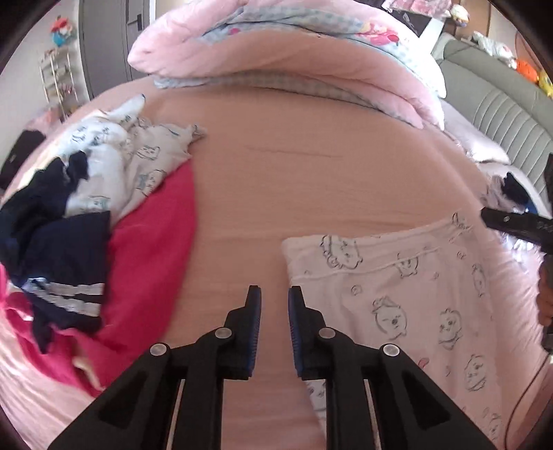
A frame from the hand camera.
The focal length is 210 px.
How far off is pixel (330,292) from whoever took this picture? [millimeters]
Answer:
144 mm
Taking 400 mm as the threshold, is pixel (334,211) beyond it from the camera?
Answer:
no
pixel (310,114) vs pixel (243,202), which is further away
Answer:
pixel (310,114)
